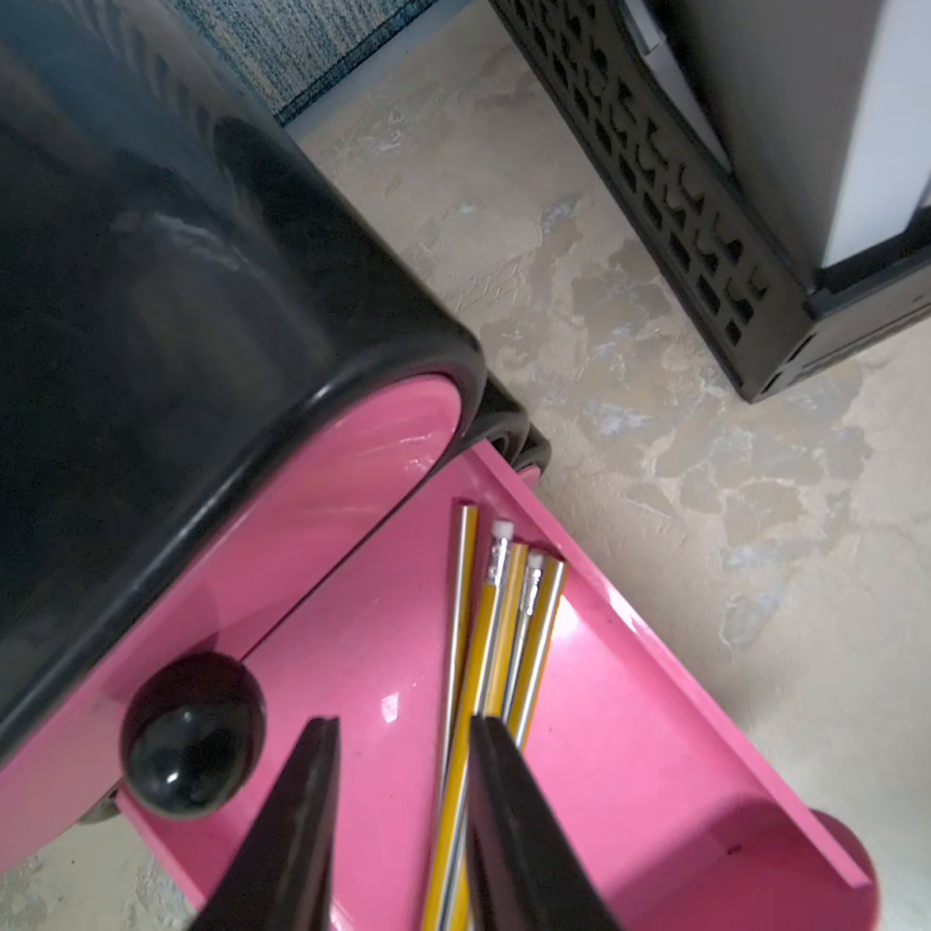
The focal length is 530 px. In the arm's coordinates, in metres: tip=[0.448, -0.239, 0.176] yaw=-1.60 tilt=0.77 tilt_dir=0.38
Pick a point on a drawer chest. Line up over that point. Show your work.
Drawer chest: pixel (41, 310)
Where the gripper would land: (509, 666)
Error right in the image ~ -0.070 m
Error up in the image ~ 0.079 m
Image right, in the arm's axes = (cos(yaw), sin(yaw)) = (cos(-1.60), sin(-1.60)) = (-0.029, -1.000)
Image up, in the arm's axes = (-sin(yaw), cos(yaw)) = (1.000, -0.029)
Move = error right * image right + error up * image up = -0.070 * (-0.029, -1.000) + 0.079 * (1.000, -0.029) = (0.081, 0.068) m
New position = tip + move = (0.448, -0.239) + (0.081, 0.068) = (0.529, -0.171) m
Length of the move = sqrt(0.081**2 + 0.068**2) = 0.106 m
Lined up already (within 0.02 m)? 0.106 >= 0.02, so no
